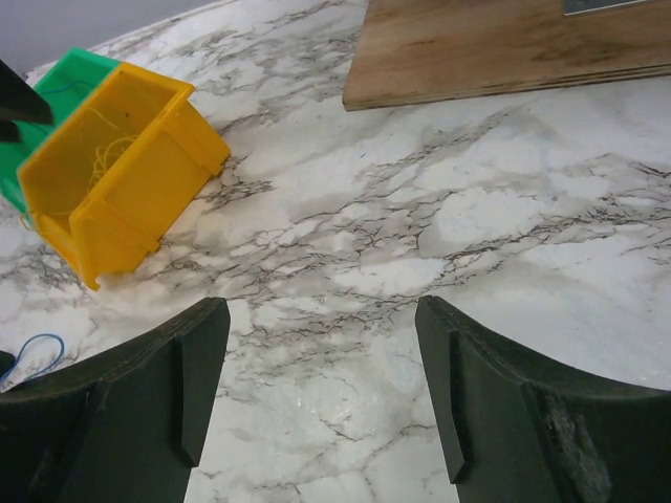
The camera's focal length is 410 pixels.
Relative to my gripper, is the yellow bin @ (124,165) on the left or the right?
Going by the photo, left.
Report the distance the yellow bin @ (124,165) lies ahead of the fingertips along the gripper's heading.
About 0.177 meters, forward only.
